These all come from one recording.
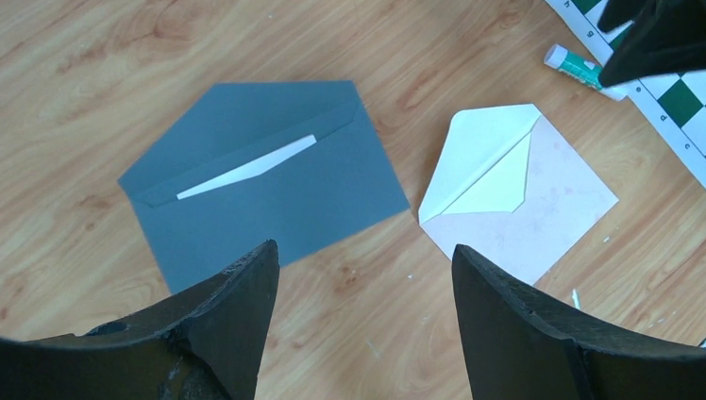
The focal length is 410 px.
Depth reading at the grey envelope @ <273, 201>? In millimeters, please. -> approx. 363 mm
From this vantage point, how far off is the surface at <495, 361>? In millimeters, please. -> approx. 99 mm
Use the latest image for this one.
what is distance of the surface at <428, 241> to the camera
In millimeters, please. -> approx. 370 mm
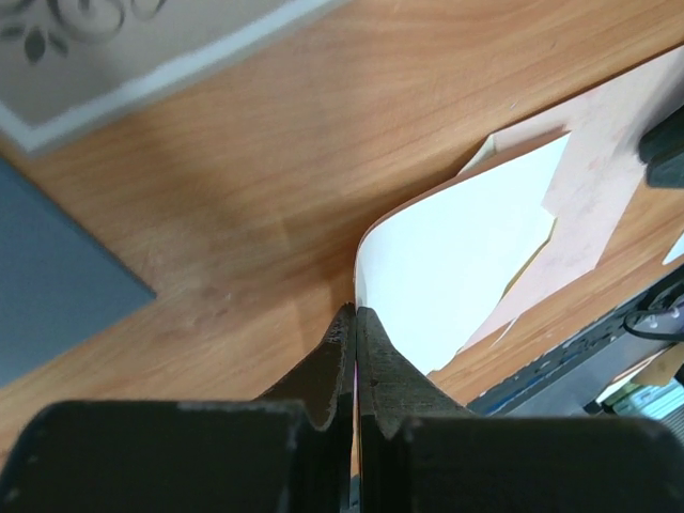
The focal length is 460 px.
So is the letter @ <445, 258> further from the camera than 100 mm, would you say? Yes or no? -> yes
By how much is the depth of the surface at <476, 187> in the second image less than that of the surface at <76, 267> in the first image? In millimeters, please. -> 194 mm
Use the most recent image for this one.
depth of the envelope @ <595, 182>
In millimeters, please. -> approx. 208 mm
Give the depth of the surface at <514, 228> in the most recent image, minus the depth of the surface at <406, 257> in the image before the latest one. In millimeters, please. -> -172 mm
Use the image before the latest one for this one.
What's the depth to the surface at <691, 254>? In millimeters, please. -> approx. 384 mm
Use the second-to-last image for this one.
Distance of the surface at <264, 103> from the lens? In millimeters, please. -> approx. 353 mm
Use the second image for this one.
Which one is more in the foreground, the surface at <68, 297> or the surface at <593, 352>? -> the surface at <68, 297>
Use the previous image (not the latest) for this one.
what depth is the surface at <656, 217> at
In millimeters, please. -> approx. 384 mm
